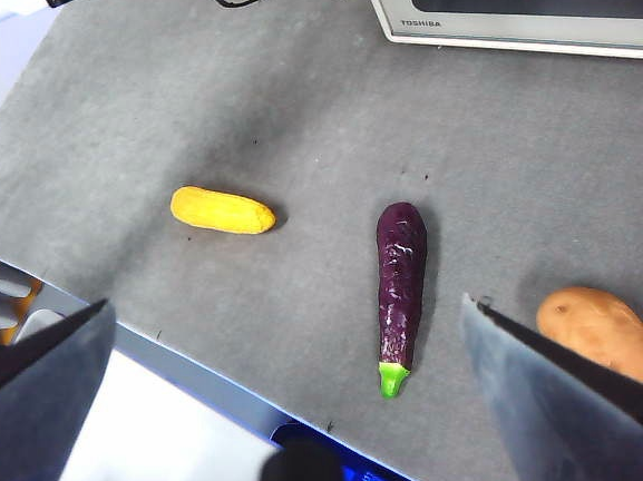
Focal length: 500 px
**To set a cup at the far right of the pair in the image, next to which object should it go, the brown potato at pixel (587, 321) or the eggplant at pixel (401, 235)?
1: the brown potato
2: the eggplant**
1

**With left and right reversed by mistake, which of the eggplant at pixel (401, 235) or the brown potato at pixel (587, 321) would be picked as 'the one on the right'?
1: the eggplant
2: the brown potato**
1

